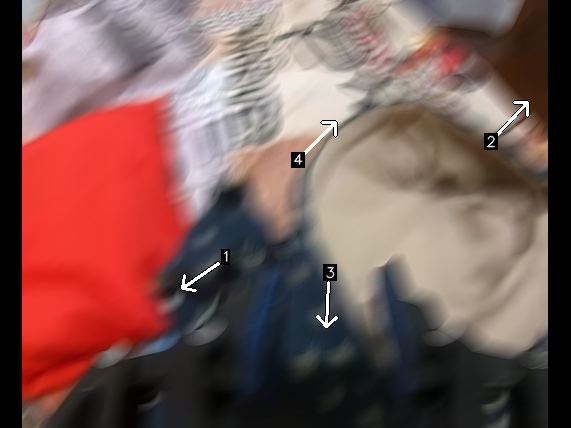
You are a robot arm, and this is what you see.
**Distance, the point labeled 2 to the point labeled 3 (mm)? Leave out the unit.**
1760

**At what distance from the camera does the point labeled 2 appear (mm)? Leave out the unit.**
1244

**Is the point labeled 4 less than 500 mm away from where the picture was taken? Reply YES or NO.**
YES

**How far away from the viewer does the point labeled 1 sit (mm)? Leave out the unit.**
203

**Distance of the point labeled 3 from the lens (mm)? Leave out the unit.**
140

